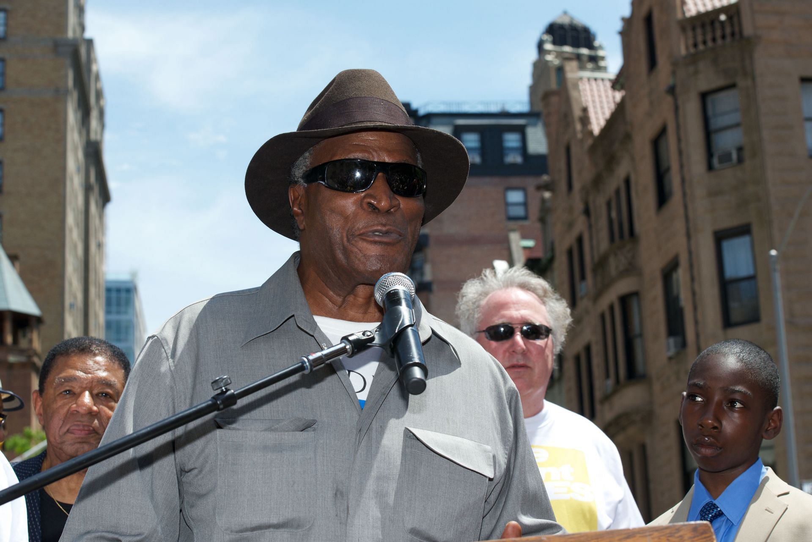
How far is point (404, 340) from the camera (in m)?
3.07
